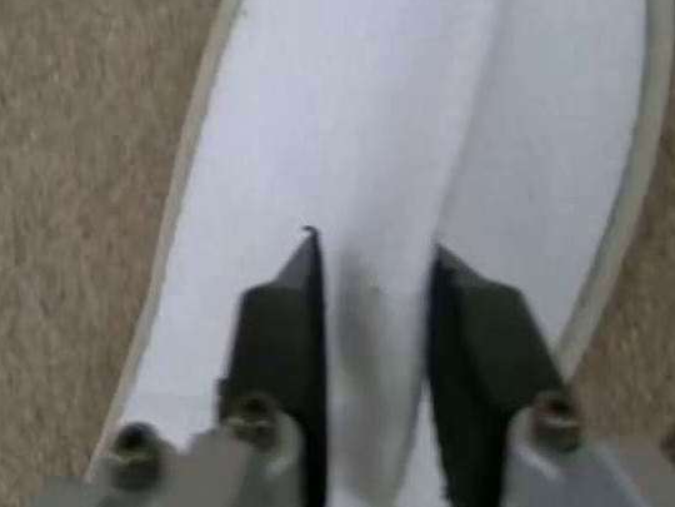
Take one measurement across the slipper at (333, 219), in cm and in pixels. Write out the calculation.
True span ≈ 12.3 cm
Edges: (172, 175), (607, 296)
Span in pixels = sqrt((607 - 172)^2 + (296 - 175)^2) = 452 px
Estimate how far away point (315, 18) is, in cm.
15.4
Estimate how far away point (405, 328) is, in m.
0.128
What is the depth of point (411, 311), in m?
0.127
